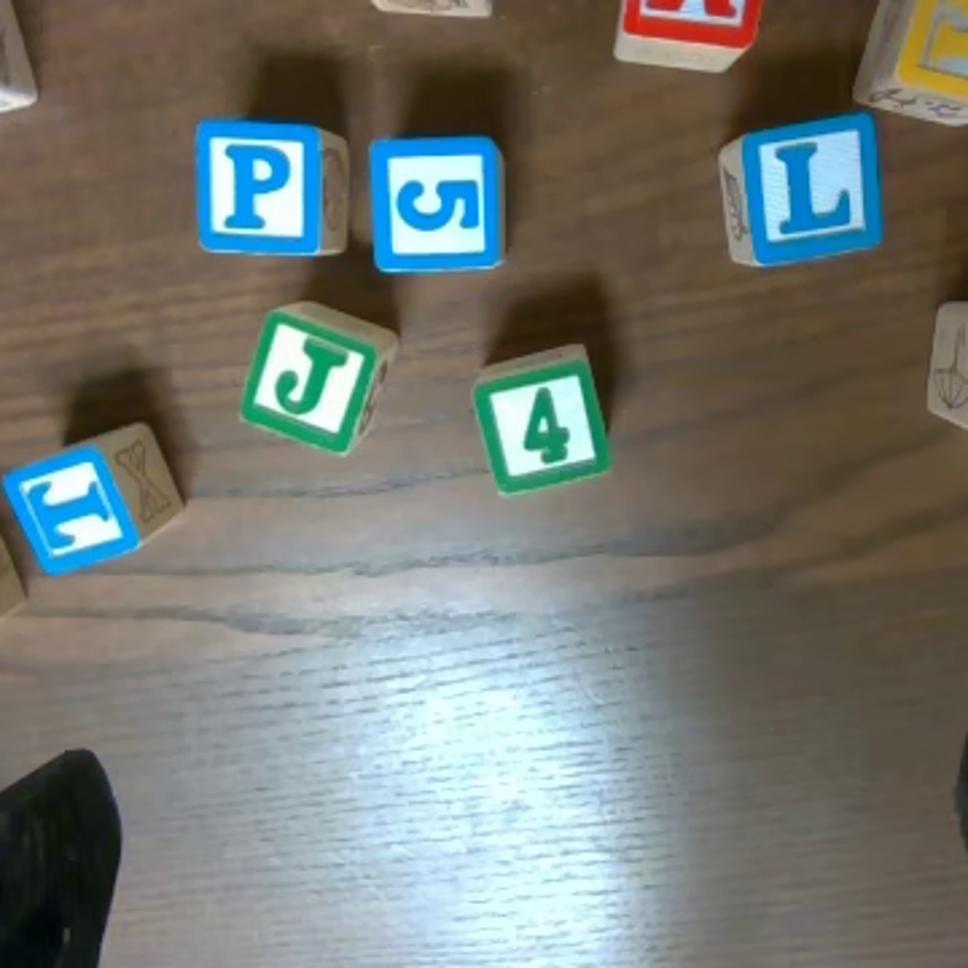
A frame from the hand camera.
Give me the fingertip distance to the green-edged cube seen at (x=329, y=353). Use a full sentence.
The straight-line distance between the gripper tips and the green-edged cube seen at (x=329, y=353) is 5.8in.
